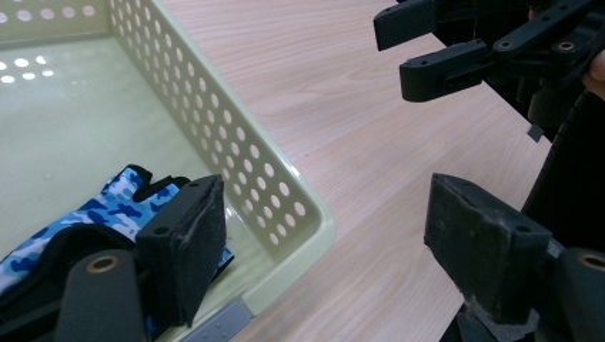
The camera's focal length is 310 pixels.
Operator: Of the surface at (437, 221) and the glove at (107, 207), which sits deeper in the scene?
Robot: The glove at (107, 207).
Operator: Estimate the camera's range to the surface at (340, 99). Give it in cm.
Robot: Roughly 36.0 centimeters.
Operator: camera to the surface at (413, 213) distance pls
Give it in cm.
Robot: Roughly 30.6 centimeters.
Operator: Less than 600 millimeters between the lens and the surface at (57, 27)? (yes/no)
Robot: Yes.
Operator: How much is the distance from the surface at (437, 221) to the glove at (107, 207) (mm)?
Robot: Roughly 183 millimeters.
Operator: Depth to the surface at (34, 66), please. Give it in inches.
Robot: Roughly 9.5 inches.
